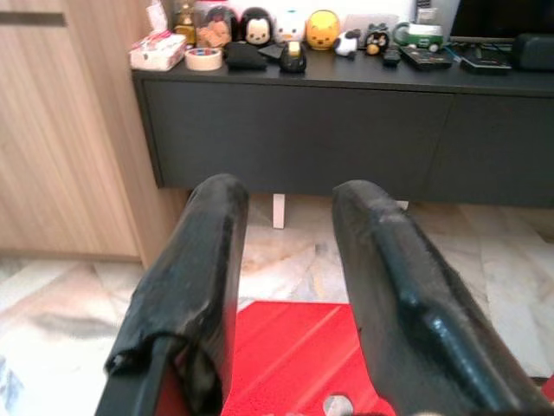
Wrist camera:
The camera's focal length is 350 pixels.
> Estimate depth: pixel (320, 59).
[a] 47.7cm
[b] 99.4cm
b
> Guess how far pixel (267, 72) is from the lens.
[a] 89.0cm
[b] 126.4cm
a
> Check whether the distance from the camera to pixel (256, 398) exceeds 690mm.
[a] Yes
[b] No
b
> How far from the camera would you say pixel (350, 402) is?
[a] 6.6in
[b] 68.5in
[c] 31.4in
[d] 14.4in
d
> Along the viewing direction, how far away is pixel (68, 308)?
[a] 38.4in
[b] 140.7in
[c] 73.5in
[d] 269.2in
a
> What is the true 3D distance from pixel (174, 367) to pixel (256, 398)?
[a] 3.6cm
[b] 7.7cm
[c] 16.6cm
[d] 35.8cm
d
